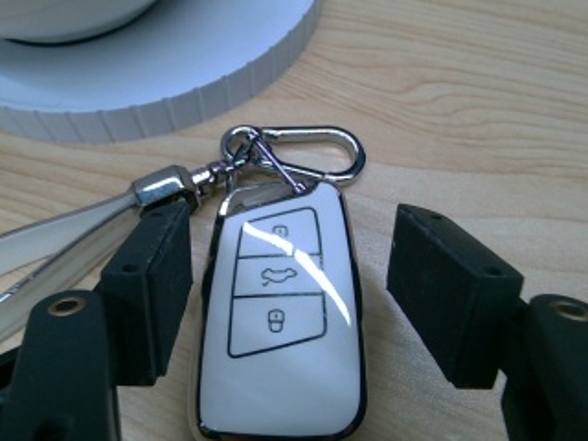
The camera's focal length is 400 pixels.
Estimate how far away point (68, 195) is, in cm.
12.6
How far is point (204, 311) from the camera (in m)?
0.096
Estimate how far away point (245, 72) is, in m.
0.133
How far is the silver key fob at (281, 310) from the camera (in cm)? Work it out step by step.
Physical span ~ 3.7 cm
Endpoints: (203, 310), (359, 310)
Span in pixels = 359 - 203 = 156 px
Distance from the camera = focal length * physical span / span in pixels = 400 * 3.7 / 156 = 9.5 cm
